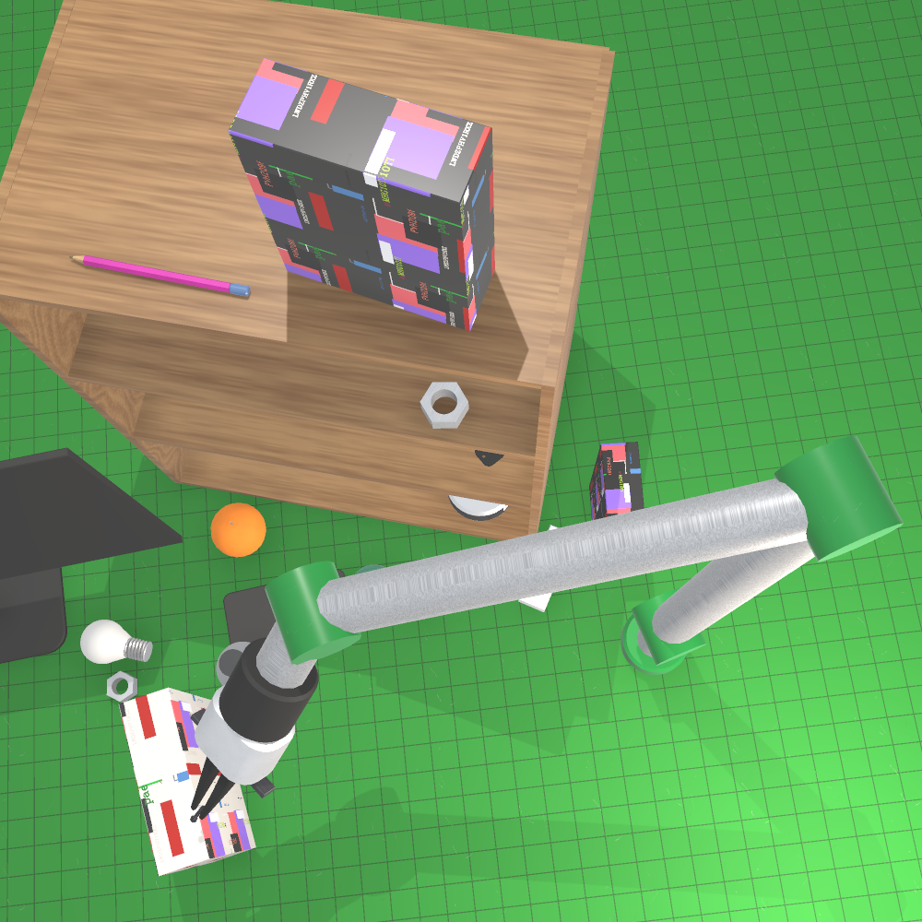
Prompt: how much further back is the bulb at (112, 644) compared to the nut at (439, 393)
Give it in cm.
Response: 30.4cm

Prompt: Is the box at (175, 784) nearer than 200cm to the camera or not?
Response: yes

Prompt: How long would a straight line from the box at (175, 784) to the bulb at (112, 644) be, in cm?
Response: 26.9cm

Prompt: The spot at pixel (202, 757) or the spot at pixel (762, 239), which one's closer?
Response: the spot at pixel (202, 757)

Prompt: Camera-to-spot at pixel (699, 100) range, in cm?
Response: 155.8cm

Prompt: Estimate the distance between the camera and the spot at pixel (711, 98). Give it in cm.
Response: 155.9cm

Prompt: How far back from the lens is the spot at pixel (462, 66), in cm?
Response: 91.1cm

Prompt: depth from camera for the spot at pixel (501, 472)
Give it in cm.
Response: 120.6cm

